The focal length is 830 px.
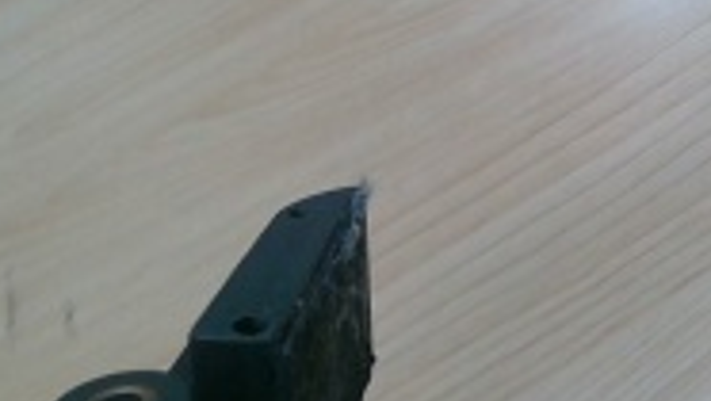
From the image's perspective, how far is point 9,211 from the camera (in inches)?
13.68

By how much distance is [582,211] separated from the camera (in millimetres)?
242

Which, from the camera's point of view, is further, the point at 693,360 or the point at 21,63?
the point at 21,63

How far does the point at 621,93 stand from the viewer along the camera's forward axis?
0.265 meters

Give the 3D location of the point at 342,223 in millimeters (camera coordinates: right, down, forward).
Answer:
(-1, 3, 96)

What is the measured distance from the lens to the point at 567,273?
23.1 cm

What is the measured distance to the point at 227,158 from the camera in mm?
318

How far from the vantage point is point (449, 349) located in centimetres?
23.1

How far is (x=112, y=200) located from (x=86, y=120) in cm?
5.7

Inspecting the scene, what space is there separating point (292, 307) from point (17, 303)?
259 millimetres

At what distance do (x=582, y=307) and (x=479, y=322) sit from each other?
0.030 metres

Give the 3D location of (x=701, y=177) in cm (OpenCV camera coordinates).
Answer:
(10.2, -0.7, 23.3)

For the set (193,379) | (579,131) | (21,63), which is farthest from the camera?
(21,63)

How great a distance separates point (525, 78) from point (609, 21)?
0.126 ft

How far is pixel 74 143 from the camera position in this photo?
0.361 metres

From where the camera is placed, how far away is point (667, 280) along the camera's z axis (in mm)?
217

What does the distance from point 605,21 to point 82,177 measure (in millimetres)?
210

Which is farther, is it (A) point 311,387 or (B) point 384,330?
(B) point 384,330

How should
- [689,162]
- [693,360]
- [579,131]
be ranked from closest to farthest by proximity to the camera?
[693,360]
[689,162]
[579,131]

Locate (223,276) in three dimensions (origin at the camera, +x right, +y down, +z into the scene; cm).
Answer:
(-4.2, 2.5, 28.2)

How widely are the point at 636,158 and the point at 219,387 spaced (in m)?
0.199

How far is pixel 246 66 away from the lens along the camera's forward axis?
1.152 feet

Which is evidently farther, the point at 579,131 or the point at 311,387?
the point at 579,131
